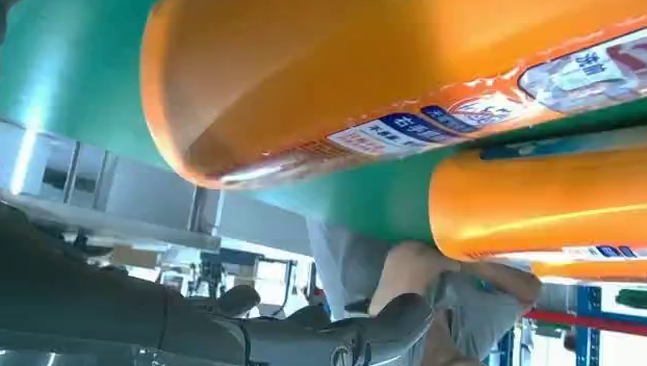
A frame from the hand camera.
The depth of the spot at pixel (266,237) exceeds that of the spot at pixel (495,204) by 46 inches.
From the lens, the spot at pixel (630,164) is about 9 inches away.
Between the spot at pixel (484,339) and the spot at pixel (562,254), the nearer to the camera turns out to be the spot at pixel (562,254).
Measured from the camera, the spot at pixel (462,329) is 38 inches away.
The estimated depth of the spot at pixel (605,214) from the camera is 9 inches.
